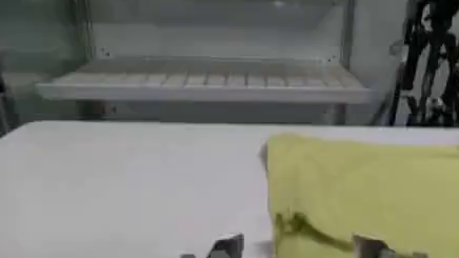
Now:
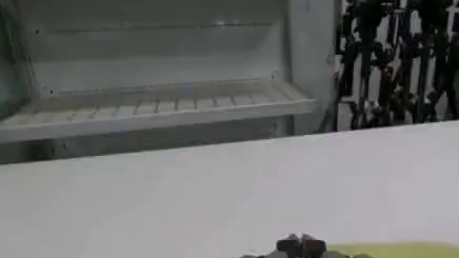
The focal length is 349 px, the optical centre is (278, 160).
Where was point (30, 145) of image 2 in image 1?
[82, 104]
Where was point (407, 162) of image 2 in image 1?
out of view
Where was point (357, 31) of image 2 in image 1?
[429, 19]
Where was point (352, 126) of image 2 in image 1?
[408, 123]
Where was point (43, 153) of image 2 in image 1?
[94, 113]
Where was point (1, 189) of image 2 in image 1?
[41, 145]
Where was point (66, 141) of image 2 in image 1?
[117, 104]
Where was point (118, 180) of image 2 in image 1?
[157, 152]
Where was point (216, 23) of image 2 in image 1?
out of view
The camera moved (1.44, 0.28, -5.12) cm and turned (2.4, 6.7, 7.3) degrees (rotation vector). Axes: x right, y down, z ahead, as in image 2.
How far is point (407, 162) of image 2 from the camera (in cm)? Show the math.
Same point in image 1: out of view, so can't triangulate
Estimated depth ≈ 49.2 cm
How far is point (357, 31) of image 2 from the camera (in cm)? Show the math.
Same point in image 1: (429, 19)
Lens distortion: small
With the camera's turn undone = (429, 19) rotated by (-2.4, -6.7, -7.3) degrees = (364, 26)
Shift in x = 364 − 357 = 7 px, too small to triangulate
Estimated depth ≈ 122.1 cm
